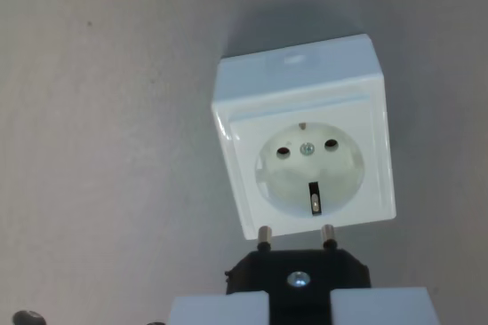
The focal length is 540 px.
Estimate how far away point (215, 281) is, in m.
0.280
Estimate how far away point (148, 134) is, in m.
0.240
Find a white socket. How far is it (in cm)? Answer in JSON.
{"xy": [300, 114], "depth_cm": 18.3}
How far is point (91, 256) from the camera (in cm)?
27.1
